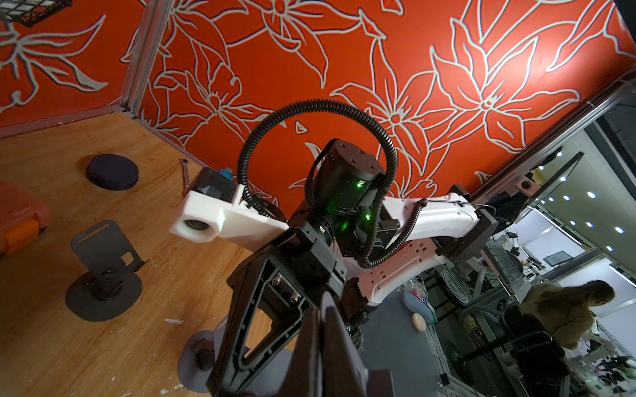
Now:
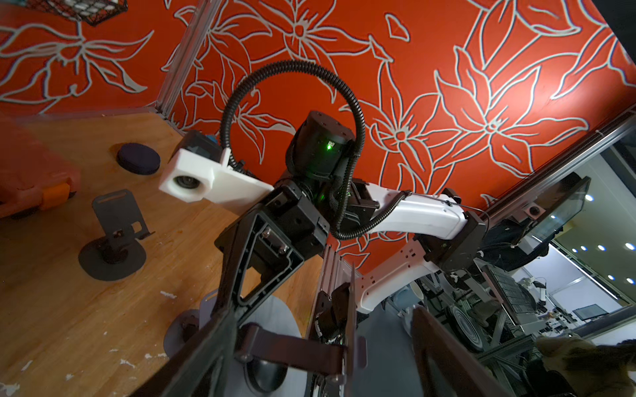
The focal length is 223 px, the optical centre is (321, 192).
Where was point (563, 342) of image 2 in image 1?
[535, 288]
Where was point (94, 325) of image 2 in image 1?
[98, 373]
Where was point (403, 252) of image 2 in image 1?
[413, 246]
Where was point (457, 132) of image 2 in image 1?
[453, 111]
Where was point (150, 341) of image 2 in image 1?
[163, 375]
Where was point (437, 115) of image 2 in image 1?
[433, 95]
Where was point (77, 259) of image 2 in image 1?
[64, 303]
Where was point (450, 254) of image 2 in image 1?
[462, 250]
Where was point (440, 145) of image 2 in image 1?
[436, 126]
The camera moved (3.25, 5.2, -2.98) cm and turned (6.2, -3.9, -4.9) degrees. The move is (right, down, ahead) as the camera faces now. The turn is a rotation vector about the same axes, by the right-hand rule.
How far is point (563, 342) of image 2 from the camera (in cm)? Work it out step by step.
In image 1: (535, 288)
Lens distortion: small, but non-square pixels can throw off triangulation
Depth by eye ≈ 195.7 cm
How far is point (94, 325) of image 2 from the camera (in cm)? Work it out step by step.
In image 1: (98, 373)
Lens distortion: small, but non-square pixels can throw off triangulation
Depth by eye ≈ 32.0 cm
